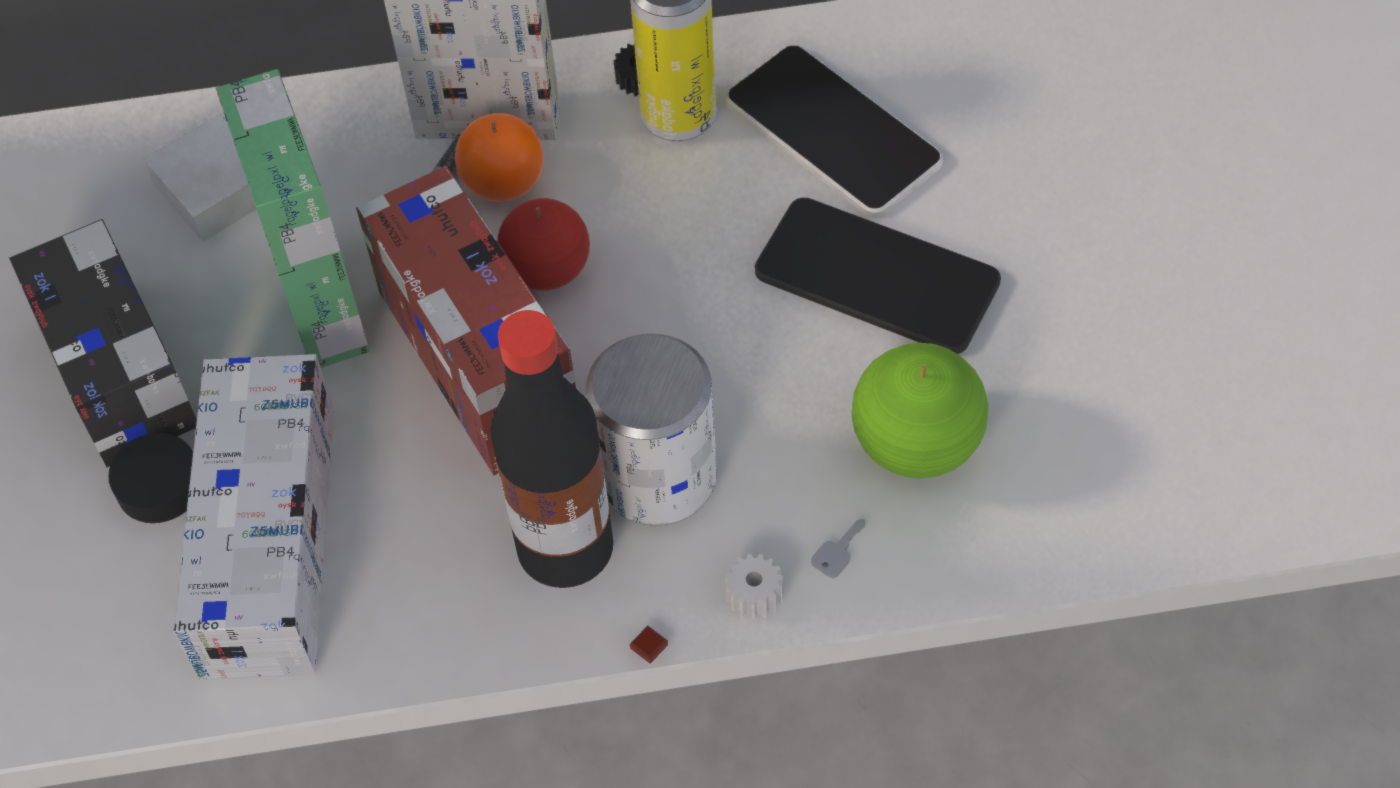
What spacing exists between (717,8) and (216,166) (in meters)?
0.57

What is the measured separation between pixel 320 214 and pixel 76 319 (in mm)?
184

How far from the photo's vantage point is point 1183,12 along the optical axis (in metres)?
1.54

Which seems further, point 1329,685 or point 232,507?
point 1329,685

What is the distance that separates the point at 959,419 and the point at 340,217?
46.2 centimetres

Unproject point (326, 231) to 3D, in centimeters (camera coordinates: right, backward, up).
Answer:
(-22.5, -129.6, 9.8)

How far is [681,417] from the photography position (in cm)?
124.3

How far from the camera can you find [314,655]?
1.28 m

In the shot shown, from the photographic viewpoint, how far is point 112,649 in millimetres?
1298

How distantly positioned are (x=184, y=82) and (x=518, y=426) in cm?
80.6

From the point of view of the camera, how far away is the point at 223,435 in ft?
4.27

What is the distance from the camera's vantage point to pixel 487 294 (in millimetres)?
1315

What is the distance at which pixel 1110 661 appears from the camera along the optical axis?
2.02 metres

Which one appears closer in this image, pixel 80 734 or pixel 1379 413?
pixel 80 734

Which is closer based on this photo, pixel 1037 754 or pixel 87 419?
pixel 87 419

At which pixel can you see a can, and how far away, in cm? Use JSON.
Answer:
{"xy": [654, 427], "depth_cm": 124.0}

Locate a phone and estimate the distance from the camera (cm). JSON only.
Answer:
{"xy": [878, 274], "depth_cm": 141.9}

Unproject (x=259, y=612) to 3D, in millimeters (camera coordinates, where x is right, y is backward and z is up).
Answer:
(-253, -1236, -126)

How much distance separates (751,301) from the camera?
142.1 cm
